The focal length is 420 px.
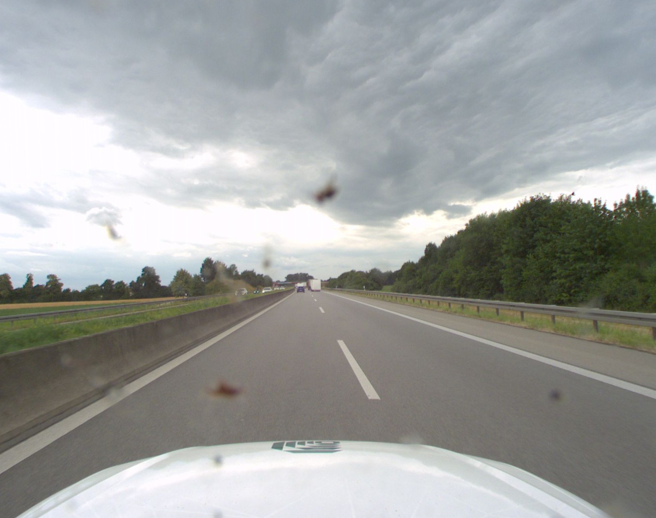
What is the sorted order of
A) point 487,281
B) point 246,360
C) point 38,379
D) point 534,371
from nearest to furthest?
point 38,379 < point 534,371 < point 246,360 < point 487,281

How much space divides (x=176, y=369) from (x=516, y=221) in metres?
60.4

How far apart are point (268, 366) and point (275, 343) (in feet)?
10.5

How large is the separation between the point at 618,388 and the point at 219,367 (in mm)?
6231

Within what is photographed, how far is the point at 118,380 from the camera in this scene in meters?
6.41

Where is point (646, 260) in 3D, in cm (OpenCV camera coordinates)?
(3200, 26, 4477)

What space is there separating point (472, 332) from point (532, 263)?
47110mm

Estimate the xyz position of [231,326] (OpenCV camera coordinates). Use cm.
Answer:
(-366, 253, 1523)

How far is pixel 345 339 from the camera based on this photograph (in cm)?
1138

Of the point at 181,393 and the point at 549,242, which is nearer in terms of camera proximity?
the point at 181,393

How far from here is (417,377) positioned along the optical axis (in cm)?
672

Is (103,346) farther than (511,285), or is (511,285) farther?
(511,285)

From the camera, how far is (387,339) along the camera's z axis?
37.3 ft

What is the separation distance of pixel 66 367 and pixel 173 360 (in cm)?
307

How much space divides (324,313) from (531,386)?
16.6 metres

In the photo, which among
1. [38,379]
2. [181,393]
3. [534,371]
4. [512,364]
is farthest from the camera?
[512,364]

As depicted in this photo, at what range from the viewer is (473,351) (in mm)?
9138

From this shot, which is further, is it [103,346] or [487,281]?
[487,281]

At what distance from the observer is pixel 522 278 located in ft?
191

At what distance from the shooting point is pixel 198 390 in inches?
232

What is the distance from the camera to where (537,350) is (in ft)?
30.0

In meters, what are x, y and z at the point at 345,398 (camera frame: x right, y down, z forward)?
(0.20, 1.84, 5.49)

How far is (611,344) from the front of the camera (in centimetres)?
1003
